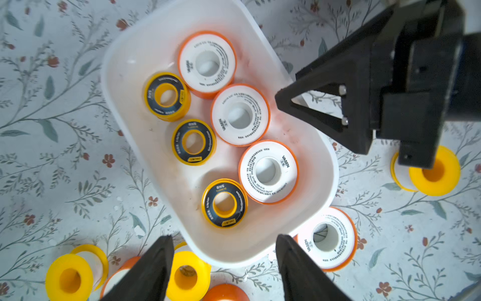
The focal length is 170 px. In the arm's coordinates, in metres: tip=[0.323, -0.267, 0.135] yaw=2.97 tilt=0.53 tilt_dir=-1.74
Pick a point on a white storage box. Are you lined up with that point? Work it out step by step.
White storage box: at (142, 53)
Spot straight below the gripper: (229, 197)
Offset right in the picture ≈ -0.099 m
Offset up in the picture ≈ 0.159 m
Picture right, in the arm's axes = (cos(yaw), sin(yaw)) = (cos(2.97), sin(2.97)) = (-0.985, 0.171)
Picture up, in the arm's axes = (-sin(yaw), cos(yaw)) = (-0.171, -0.985)
Move = offset right × picture right + offset up × picture up = -0.099 × (-0.985, 0.171) + 0.159 × (-0.171, -0.985) = (0.070, -0.174) m
Target = tip + move = (0.323, -0.267) + (0.070, -0.174) = (0.393, -0.441) m
Length of the move = √(0.070² + (-0.174)²) = 0.188 m
Lined up (within 0.02 m)? 0.188 ≥ 0.02, so no
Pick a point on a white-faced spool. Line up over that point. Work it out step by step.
White-faced spool: at (239, 111)
Spot straight below the gripper: (229, 197)
Offset right in the picture ≈ 0.013 m
Offset up in the picture ≈ 0.102 m
Picture right, in the arm's axes = (cos(yaw), sin(yaw)) = (cos(2.97), sin(2.97)) = (-0.985, 0.171)
Picture up, in the arm's axes = (-sin(yaw), cos(yaw)) = (-0.171, -0.985)
Move = offset right × picture right + offset up × picture up = 0.013 × (-0.985, 0.171) + 0.102 × (-0.171, -0.985) = (-0.030, -0.098) m
Target = tip + move = (0.323, -0.267) + (-0.030, -0.098) = (0.293, -0.365) m
Length of the move = √((-0.030)² + (-0.098)²) = 0.102 m
Lined up before moving (within 0.02 m)? 0.102 ≥ 0.02, so no
